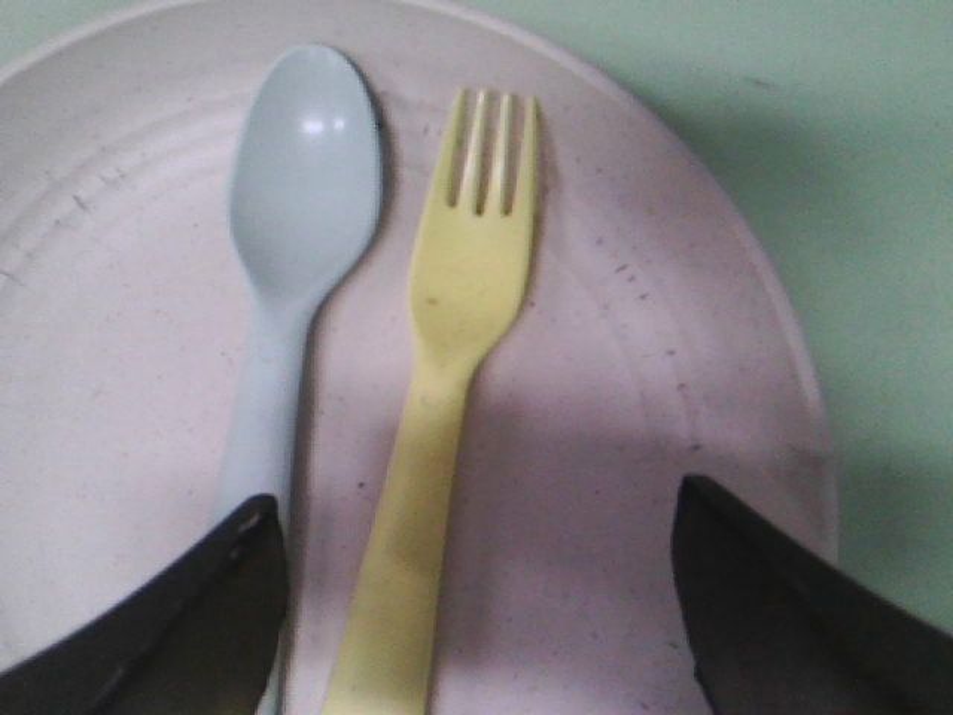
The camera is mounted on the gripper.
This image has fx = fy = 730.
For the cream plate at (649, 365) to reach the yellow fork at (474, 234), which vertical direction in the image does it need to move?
up
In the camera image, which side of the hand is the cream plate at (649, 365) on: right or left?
right
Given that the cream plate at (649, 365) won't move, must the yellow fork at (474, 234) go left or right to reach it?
right
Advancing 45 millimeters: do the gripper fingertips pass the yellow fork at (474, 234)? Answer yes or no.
no
